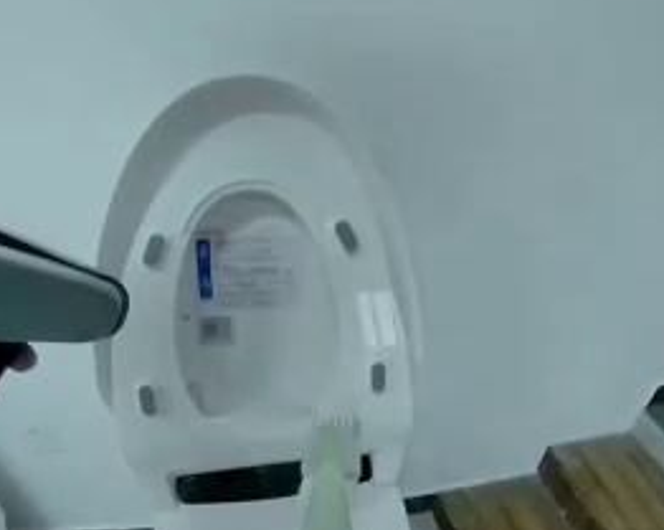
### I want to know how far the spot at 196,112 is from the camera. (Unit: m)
Approx. 0.467 m.

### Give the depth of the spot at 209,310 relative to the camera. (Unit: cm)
Approx. 52.3 cm.

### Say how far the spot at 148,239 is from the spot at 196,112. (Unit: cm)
Approx. 16.4 cm.

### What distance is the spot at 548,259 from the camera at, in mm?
Approx. 727 mm.

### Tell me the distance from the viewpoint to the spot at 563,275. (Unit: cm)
Approx. 74.7 cm.

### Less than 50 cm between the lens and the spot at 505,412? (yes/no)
No.

